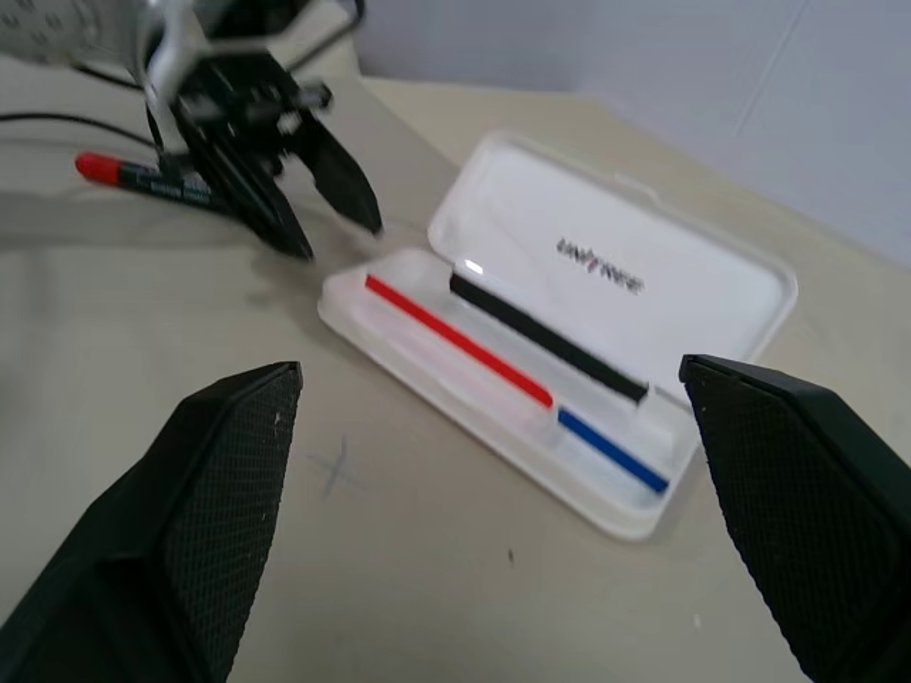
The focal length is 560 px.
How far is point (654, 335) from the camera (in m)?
0.278
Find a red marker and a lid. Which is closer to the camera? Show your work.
Red marker: at (100, 170), depth ≈ 34.8 cm
Lid: at (577, 248), depth ≈ 30.1 cm
Comparison: 30.1 < 34.8
Closer: lid
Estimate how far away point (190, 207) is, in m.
0.372
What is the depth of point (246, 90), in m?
0.266
